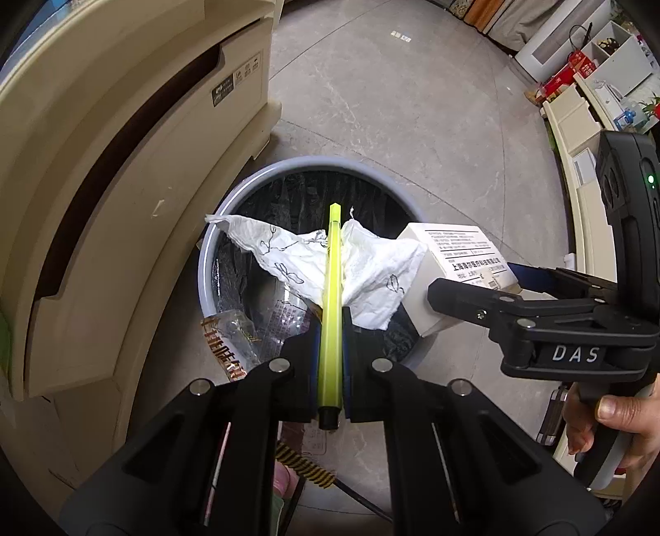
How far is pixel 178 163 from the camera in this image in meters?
0.263

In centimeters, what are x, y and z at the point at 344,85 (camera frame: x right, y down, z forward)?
(3.8, -51.1, 63.3)

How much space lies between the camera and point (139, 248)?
256 mm

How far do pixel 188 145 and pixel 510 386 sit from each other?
87.3 centimetres

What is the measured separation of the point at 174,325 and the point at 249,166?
1.171 feet

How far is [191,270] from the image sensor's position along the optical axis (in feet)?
1.387

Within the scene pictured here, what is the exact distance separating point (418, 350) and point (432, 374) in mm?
322

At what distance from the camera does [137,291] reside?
0.283m

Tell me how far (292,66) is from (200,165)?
0.551 meters

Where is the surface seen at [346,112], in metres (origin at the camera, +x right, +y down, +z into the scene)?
(0.040, -0.386, 0.601)

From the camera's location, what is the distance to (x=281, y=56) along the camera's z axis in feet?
2.054

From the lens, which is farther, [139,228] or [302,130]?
[302,130]

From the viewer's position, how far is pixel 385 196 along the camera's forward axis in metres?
0.272

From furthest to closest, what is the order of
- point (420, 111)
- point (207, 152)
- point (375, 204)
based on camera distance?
1. point (420, 111)
2. point (207, 152)
3. point (375, 204)

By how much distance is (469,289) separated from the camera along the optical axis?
4.33 inches

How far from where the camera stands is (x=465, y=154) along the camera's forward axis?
662 millimetres

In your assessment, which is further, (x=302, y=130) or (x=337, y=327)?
(x=302, y=130)

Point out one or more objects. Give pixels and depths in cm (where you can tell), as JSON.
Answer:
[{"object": "floor", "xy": [392, 103], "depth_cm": 65.2}, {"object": "bin", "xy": [215, 230]}, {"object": "tissue", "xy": [288, 257], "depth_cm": 14.0}, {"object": "pen", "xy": [333, 288], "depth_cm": 11.8}]
